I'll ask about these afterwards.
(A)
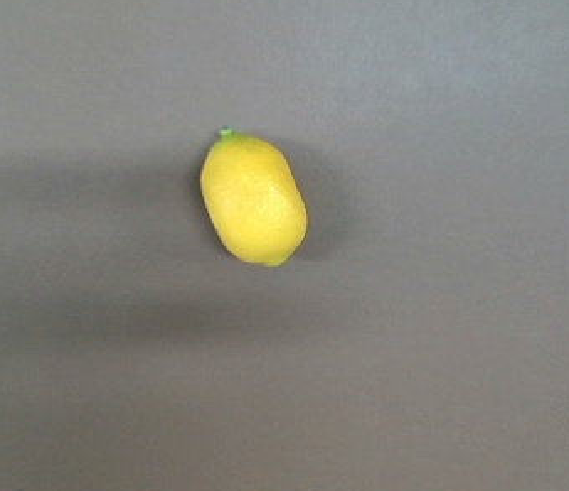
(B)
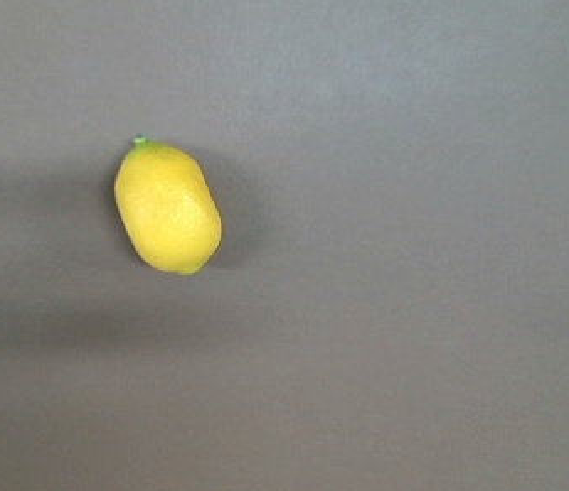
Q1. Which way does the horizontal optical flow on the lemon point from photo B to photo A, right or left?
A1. right

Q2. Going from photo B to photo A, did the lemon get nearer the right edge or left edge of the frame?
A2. right edge

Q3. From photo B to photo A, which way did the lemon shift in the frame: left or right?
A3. right

